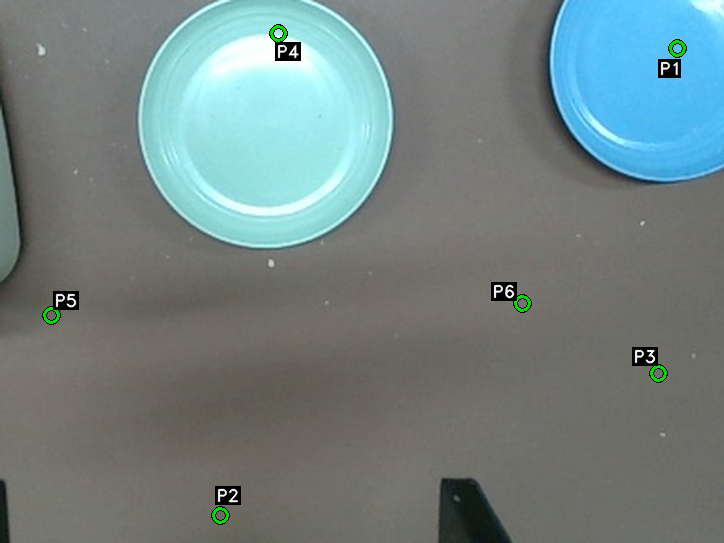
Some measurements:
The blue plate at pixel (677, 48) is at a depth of 0.603 m.
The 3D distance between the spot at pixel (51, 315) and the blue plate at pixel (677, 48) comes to 0.557 m.
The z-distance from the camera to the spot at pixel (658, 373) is 0.679 m.
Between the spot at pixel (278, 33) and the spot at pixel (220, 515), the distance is 0.422 m.
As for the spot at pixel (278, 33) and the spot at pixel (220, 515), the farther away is the spot at pixel (220, 515).
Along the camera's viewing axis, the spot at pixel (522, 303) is 0.648 m out.
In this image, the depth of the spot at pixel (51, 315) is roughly 0.601 m.
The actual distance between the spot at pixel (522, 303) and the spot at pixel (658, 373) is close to 0.139 m.
